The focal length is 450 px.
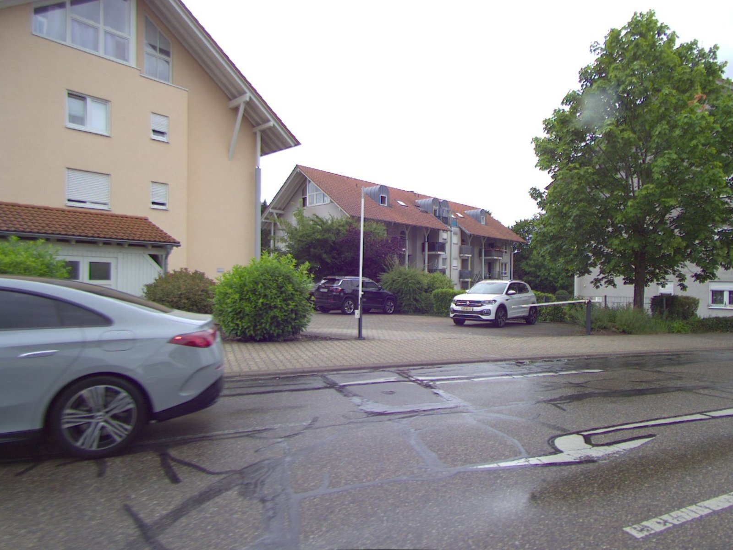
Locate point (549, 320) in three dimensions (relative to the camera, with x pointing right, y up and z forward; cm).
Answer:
(673, -160, 1629)

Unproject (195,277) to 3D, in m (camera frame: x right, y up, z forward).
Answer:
(-4.89, -0.06, 13.24)

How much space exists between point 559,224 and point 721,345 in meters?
5.70

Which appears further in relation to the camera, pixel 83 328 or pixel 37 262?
pixel 37 262

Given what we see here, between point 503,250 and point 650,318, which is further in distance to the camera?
point 503,250

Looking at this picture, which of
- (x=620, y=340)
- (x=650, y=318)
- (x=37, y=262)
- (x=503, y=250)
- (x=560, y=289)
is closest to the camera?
(x=37, y=262)

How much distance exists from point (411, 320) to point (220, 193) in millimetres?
12279

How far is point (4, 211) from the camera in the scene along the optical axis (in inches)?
493

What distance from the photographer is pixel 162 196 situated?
19673mm

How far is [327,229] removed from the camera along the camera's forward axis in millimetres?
24795

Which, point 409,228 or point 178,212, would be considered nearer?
point 178,212

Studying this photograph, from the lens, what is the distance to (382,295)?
21268mm

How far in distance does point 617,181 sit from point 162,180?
58.3 feet

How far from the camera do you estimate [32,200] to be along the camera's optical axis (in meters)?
16.4

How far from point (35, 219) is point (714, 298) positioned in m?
29.0

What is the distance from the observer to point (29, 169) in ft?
53.7

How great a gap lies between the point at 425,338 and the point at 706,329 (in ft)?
31.4

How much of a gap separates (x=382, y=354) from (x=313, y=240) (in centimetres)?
1813

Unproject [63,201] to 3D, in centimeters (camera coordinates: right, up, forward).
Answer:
(-1106, 258, 1709)

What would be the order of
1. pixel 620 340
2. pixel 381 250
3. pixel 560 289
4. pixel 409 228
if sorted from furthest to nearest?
pixel 560 289 → pixel 409 228 → pixel 381 250 → pixel 620 340

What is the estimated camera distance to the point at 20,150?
637 inches

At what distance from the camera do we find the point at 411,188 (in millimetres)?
55121

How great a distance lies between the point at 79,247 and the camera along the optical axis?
42.4ft
